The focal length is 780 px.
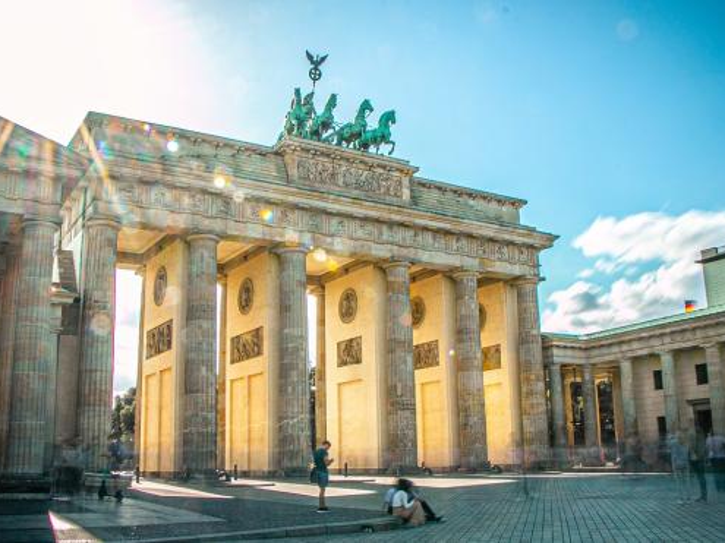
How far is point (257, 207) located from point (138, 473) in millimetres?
13042

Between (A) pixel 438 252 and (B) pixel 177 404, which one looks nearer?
(B) pixel 177 404

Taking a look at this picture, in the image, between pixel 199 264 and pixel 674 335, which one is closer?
pixel 199 264

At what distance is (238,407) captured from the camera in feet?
132

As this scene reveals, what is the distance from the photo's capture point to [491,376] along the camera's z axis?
46552mm

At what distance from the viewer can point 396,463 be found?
38.4m

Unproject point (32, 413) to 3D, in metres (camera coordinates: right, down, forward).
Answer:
(-9.95, 4.29, 23.48)

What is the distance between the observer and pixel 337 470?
140ft

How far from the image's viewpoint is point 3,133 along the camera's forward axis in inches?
940

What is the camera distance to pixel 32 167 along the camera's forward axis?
2448 centimetres

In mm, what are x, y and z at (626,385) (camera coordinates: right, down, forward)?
(16717, 7244, 49549)

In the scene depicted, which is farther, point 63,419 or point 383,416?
point 383,416

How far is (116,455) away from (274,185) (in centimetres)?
1498

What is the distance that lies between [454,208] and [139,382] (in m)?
19.6

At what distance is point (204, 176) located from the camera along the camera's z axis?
3505cm

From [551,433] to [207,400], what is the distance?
2394cm

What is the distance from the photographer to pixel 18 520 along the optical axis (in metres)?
15.7

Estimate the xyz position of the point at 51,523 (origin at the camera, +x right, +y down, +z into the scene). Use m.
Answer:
(-6.14, 4.98, 15.37)

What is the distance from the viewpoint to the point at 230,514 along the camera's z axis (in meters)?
17.2

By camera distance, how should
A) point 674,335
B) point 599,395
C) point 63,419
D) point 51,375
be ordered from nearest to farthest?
point 51,375 → point 63,419 → point 674,335 → point 599,395

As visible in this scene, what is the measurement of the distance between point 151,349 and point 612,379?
3293 cm

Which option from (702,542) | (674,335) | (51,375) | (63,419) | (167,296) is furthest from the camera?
(674,335)

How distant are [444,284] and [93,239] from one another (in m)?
20.0
